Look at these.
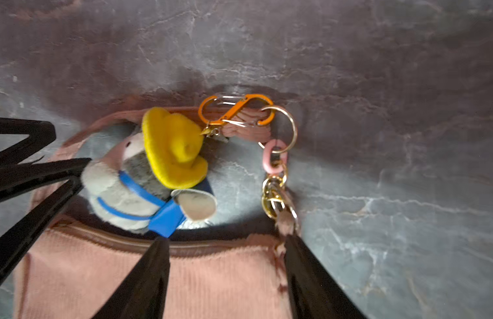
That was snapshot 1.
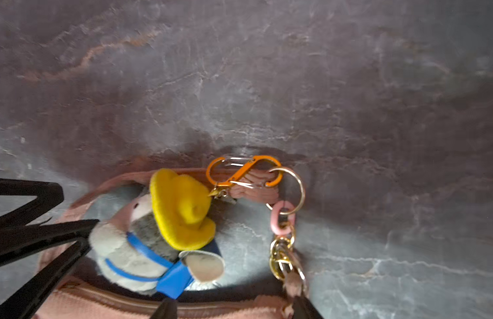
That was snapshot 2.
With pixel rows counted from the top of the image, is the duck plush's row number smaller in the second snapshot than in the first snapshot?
no
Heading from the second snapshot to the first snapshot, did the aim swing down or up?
down
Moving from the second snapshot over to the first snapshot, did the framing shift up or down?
down
